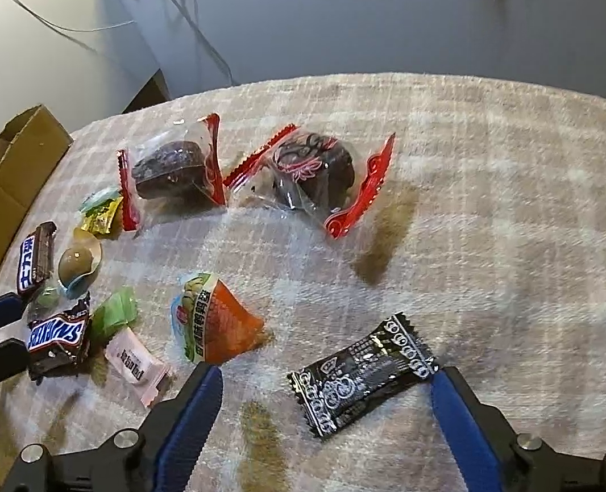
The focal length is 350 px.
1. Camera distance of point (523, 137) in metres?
roughly 0.161 metres
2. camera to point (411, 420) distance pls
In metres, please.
roughly 0.109 metres
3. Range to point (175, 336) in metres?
roughly 0.152 metres
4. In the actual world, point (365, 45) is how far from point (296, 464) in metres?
roughly 0.658 metres
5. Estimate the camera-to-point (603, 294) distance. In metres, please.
roughly 0.108 metres
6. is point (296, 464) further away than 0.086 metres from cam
yes
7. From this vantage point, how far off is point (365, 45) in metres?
roughly 0.570 metres
